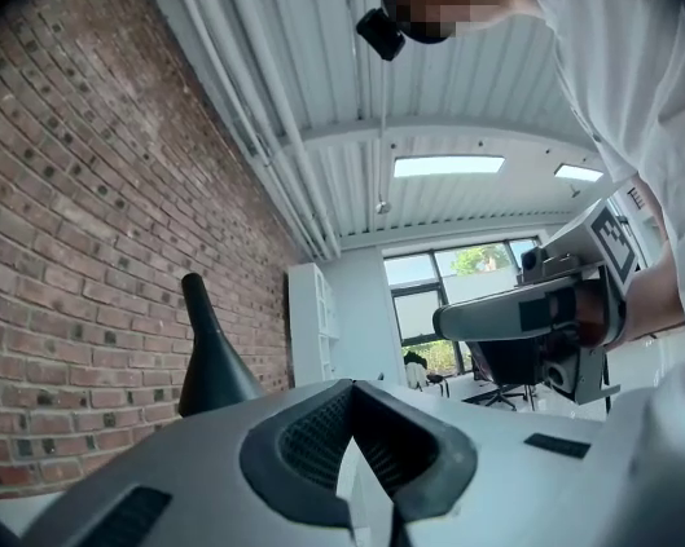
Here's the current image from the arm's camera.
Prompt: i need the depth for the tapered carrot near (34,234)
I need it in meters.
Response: There isn't a tapered carrot in this view.

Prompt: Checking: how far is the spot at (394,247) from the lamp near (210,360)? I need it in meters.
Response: distance from the spot at (394,247) to the lamp near (210,360) is roughly 3.38 m

